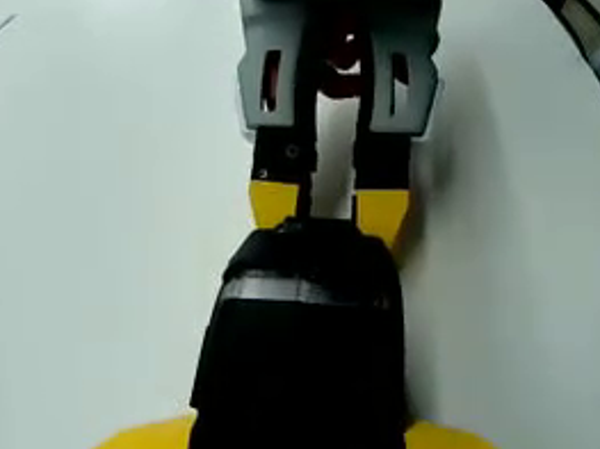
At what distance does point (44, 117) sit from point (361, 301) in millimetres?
285

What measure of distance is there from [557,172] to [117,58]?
0.32 meters

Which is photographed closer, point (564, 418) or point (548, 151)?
point (564, 418)

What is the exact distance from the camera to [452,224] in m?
0.23

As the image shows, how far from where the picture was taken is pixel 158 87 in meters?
0.31

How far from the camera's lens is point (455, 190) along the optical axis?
244 mm

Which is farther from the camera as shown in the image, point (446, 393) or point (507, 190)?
point (507, 190)

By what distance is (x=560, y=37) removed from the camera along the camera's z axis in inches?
14.76

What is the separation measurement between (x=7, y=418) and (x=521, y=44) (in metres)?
0.43

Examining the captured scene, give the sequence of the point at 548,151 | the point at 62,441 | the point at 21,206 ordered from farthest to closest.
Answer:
the point at 548,151 > the point at 21,206 > the point at 62,441

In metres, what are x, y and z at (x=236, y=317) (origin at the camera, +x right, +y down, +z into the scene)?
(-0.014, 0.020, 0.100)

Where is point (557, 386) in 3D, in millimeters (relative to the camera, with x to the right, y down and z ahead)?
(104, 67, 169)

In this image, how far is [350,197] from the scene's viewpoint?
24.0cm

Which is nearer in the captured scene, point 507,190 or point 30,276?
point 30,276

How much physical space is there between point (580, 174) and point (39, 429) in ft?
1.00

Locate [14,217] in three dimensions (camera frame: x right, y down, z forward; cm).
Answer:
(-15.7, -0.2, 23.3)

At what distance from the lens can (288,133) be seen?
19.3cm

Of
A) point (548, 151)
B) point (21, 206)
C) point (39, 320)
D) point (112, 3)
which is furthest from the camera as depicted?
point (112, 3)

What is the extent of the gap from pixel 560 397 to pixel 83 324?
0.20 m

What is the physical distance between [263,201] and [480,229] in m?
0.11

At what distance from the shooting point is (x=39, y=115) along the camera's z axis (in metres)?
0.30

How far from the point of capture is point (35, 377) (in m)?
0.17

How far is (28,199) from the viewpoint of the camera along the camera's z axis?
24.2 cm
